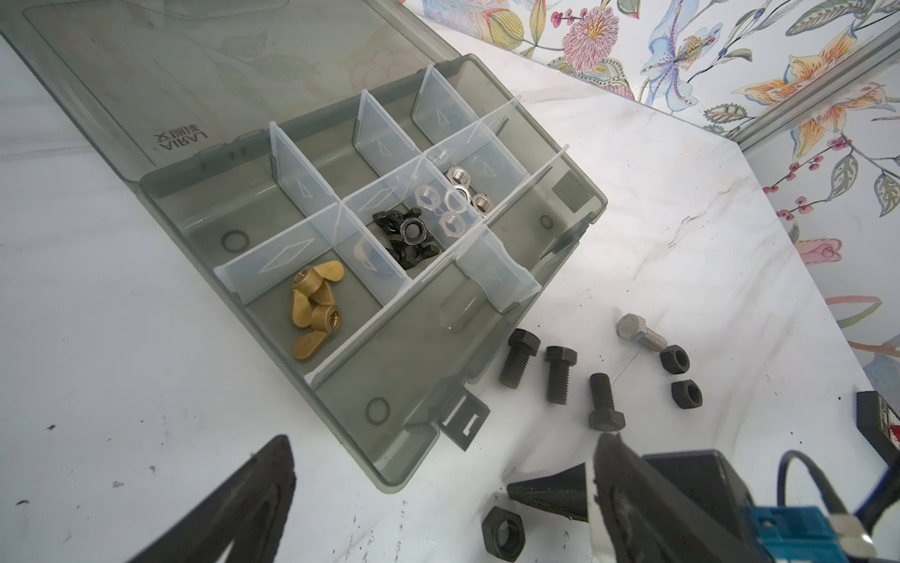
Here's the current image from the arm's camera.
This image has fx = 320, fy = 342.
[request] In this image, how far are the gripper's fingertips from the lid?
a. 17 cm
b. 31 cm
c. 9 cm
[reply] b
[request] Moving forward 30 cm along where it's aimed, does the hand stay short of the silver screw located at (633, 329)?
a. No
b. Yes
[reply] a
[request] left or right for the silver screw located at (633, 329)
a. right
b. left
[reply] a
